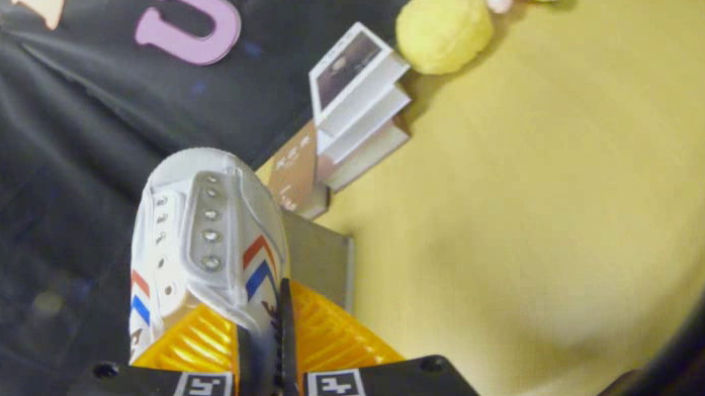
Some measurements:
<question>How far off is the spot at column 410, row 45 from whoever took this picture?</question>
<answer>47.4 centimetres from the camera.</answer>
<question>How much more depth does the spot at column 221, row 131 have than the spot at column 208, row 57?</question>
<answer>Something like 22.2 centimetres.</answer>
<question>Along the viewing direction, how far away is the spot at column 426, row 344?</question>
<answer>30.7 centimetres or so.</answer>
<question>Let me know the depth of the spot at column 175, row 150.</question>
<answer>The camera is 108.3 centimetres from the spot at column 175, row 150.</answer>
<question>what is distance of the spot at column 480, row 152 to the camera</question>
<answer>Depth: 39.1 centimetres.</answer>
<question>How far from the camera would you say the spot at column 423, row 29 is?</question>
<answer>Estimated at 43.7 centimetres.</answer>
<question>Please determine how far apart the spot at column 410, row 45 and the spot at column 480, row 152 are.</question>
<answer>About 23.3 centimetres, straight-line.</answer>
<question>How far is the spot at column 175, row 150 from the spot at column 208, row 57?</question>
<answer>Just about 42.6 centimetres.</answer>
